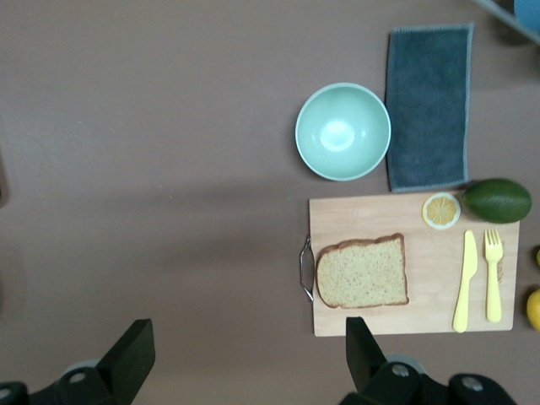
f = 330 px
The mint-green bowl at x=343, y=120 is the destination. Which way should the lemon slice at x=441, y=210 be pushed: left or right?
left
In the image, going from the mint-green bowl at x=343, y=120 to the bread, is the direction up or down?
down
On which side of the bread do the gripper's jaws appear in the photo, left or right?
left
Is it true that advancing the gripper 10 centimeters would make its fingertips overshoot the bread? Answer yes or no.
No
